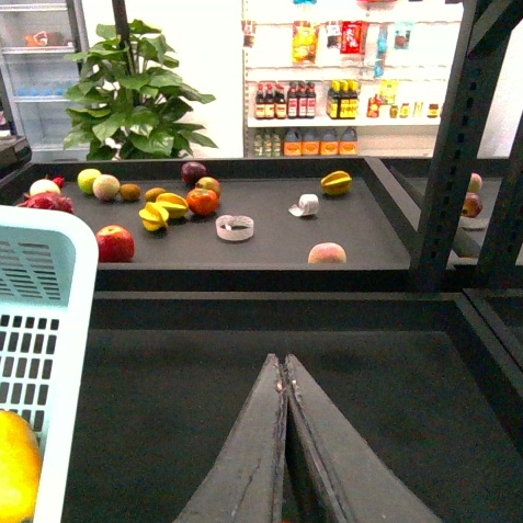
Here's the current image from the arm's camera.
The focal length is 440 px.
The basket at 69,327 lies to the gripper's left.
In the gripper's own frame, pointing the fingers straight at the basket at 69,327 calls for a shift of 132mm left and 131mm down.
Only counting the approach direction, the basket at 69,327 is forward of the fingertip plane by 182mm.
